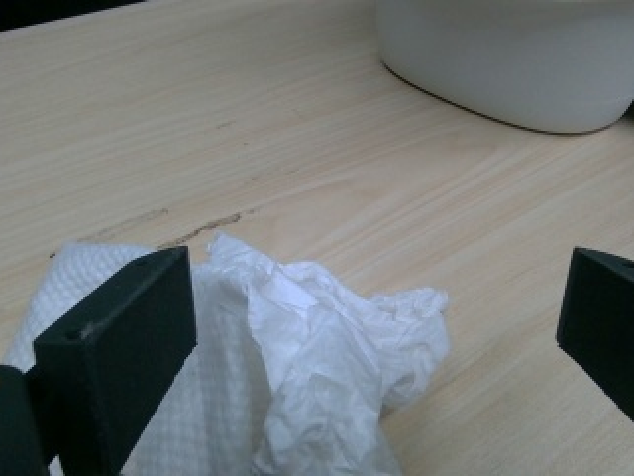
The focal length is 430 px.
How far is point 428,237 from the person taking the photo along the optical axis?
199mm

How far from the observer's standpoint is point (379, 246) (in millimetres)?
197

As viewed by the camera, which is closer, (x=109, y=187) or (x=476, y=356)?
(x=476, y=356)

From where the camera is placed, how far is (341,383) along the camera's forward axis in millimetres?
106

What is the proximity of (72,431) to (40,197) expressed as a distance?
209 millimetres

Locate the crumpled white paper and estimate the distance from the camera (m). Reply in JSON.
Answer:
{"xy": [316, 348], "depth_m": 0.108}

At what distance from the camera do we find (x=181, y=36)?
36.9 centimetres

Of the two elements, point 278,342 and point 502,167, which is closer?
point 278,342

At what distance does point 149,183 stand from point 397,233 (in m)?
0.136

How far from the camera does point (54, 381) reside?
0.207ft

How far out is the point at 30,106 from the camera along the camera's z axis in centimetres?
30.2

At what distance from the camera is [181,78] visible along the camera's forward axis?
1.039ft

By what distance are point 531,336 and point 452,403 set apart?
43mm

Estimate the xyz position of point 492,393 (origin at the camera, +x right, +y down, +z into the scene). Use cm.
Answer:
(6.2, 5.5, 14.8)

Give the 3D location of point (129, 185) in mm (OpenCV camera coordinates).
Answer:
(-101, -28, 237)

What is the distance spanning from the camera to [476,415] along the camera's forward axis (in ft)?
0.470

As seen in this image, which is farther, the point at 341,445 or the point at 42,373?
the point at 341,445

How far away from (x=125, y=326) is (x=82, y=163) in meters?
0.217
